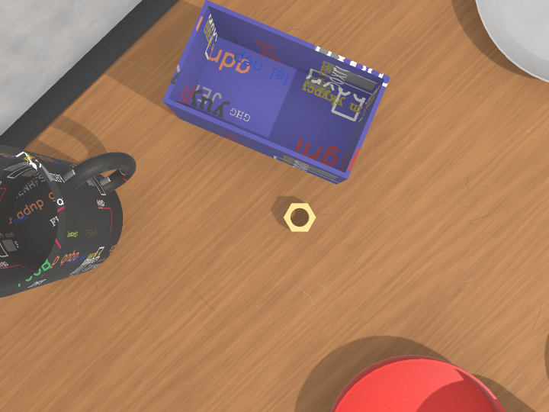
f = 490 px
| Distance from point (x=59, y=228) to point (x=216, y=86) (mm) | 151 |
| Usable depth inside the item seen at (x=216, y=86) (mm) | 52 |
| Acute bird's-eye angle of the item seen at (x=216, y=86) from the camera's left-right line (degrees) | 23 |
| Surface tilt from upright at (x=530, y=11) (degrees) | 90 |
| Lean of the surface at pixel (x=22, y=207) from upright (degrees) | 90 |
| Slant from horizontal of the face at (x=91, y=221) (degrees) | 90 |
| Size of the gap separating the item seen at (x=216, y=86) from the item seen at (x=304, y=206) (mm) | 20 |
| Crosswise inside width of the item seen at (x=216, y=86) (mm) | 61 |
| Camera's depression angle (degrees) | 89 |
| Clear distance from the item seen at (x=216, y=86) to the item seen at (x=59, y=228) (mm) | 38 |
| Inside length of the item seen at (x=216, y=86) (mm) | 114 |
